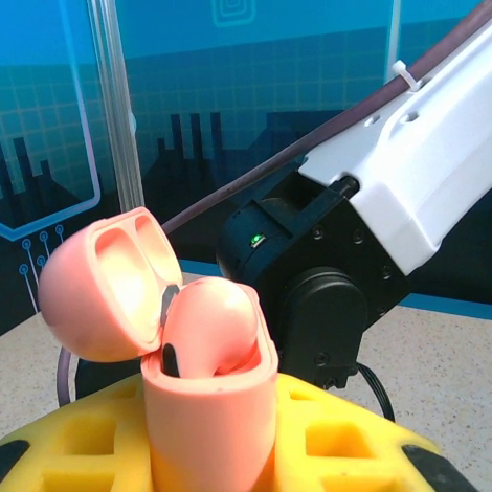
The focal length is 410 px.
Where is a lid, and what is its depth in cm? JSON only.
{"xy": [98, 285], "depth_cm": 5.3}
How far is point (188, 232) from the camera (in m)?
0.870
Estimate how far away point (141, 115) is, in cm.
81.1
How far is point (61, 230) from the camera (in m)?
0.749
